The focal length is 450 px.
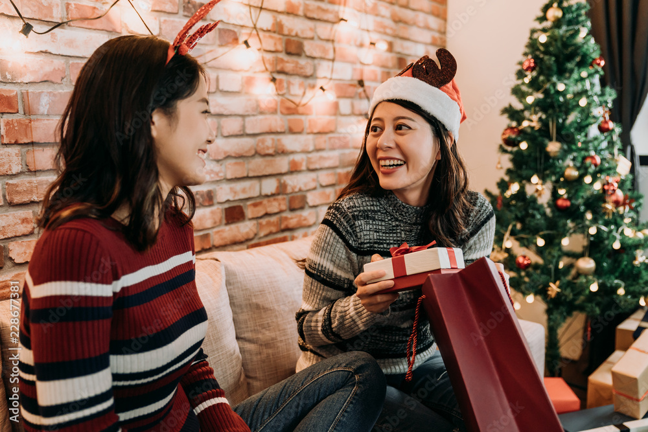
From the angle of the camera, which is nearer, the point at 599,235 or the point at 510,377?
the point at 510,377

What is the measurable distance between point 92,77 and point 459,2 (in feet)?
9.74

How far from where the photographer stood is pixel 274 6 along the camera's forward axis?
2045mm

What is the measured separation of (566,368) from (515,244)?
85 cm

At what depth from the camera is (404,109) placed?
1345mm

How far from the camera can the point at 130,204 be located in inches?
32.2

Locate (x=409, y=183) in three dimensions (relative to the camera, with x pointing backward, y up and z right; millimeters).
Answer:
(-1346, 98, 257)

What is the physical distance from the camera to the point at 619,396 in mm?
1656

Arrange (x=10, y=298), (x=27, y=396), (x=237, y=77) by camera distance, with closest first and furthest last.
1. (x=27, y=396)
2. (x=10, y=298)
3. (x=237, y=77)

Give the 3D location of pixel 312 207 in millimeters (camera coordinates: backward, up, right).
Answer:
(-2395, 45, -61)

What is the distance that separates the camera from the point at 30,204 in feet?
4.51

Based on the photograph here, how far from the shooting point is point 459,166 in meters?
1.50

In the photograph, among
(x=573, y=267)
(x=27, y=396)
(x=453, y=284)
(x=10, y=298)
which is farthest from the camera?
(x=573, y=267)

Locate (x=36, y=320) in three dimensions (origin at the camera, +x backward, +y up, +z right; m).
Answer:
(-0.69, -0.16, -0.45)

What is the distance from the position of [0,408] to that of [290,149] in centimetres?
153

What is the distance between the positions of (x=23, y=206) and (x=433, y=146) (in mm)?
1275

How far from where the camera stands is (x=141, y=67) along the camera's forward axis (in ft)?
2.63

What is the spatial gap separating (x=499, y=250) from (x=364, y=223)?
126 centimetres

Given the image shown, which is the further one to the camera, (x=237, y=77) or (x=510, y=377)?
(x=237, y=77)

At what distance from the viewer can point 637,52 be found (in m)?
2.46

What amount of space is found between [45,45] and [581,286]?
7.98 feet

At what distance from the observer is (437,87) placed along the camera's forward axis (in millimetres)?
1378

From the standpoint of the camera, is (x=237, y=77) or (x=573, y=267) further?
(x=573, y=267)
